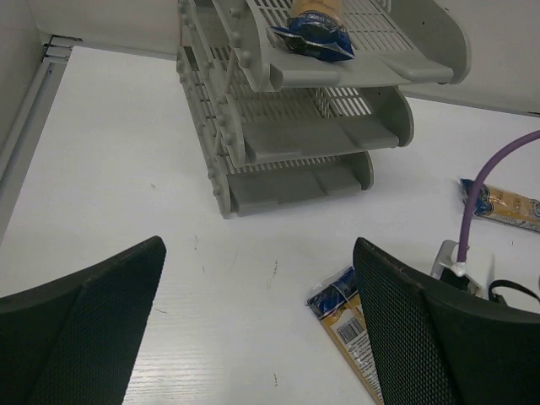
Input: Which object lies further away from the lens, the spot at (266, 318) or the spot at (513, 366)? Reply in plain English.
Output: It would be the spot at (266, 318).
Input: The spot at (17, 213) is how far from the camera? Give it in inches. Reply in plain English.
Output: I'd estimate 15.2 inches.
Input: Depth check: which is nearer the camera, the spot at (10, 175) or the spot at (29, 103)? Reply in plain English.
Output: The spot at (10, 175) is closer.
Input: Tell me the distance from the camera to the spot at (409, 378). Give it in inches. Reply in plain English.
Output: It's about 3.4 inches away.
